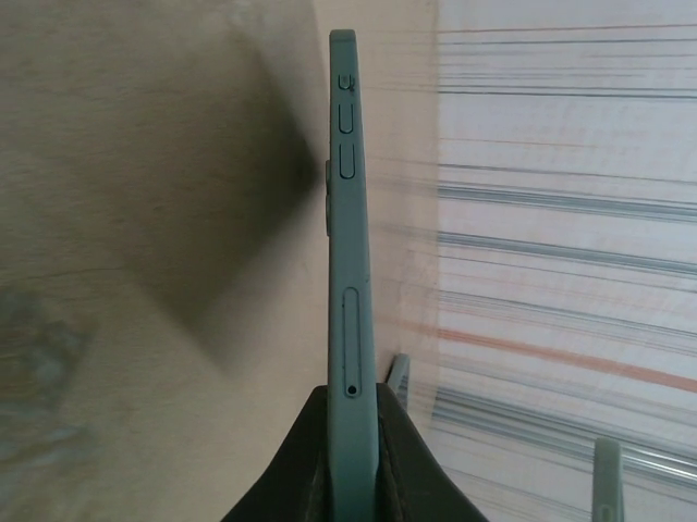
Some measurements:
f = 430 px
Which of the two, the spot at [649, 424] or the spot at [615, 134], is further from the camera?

The spot at [649, 424].

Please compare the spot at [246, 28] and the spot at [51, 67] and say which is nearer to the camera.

The spot at [51, 67].

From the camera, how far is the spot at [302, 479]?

6.0 cm.

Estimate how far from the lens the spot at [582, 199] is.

43.7 cm.

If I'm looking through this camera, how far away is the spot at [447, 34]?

34.9 cm.

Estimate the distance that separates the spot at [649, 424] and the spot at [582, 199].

59.9 cm.

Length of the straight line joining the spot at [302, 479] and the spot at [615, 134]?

42.1 cm.

